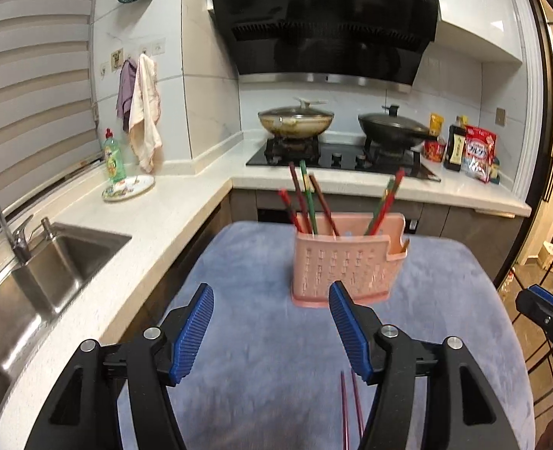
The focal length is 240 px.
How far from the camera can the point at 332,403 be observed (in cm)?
24.1

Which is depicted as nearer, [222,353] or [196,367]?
[196,367]

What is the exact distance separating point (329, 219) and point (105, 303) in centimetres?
39.4

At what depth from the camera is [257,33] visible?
0.778 metres

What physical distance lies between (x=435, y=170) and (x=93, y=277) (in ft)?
4.058

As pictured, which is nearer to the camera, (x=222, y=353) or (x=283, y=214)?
(x=222, y=353)

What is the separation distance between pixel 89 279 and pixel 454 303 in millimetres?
723

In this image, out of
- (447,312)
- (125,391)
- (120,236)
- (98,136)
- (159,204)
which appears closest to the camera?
(125,391)

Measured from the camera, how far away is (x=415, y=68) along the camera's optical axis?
79.5 centimetres

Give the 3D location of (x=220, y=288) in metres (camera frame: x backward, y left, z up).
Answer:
(-0.423, 0.105, -0.119)

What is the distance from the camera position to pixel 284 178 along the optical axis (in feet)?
2.439

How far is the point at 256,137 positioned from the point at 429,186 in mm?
926

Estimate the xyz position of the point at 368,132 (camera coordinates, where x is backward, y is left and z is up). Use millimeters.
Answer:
(-869, -380, 379)

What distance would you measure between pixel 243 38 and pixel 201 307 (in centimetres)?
114.0

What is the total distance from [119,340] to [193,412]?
17.4 cm

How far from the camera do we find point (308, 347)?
0.322 metres

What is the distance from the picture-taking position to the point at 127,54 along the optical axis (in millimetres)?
566

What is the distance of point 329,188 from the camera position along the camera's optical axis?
73.1cm

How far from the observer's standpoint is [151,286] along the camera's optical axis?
386mm

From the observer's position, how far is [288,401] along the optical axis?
0.811 ft

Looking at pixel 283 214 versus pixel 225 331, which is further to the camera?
pixel 283 214

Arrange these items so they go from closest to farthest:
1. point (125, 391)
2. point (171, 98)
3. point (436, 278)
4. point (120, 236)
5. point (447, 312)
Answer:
point (125, 391) → point (447, 312) → point (436, 278) → point (120, 236) → point (171, 98)

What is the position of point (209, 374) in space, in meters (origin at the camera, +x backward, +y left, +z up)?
(-0.277, 0.093, -0.212)
